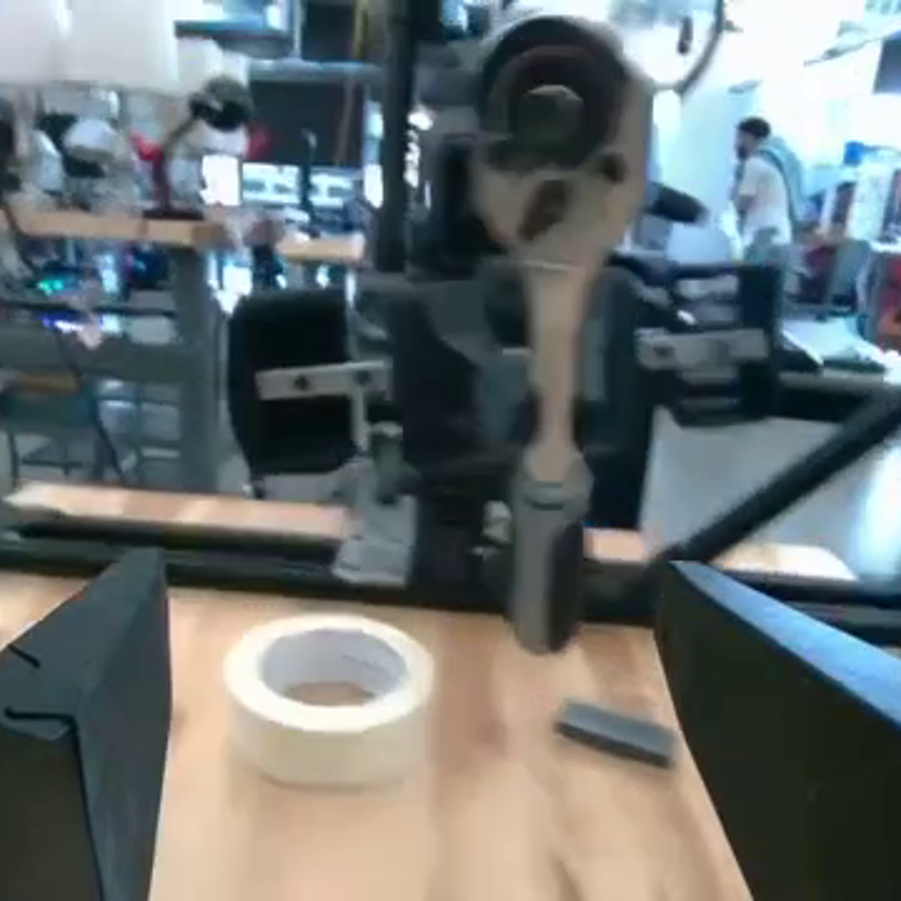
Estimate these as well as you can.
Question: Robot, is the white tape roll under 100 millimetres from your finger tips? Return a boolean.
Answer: false

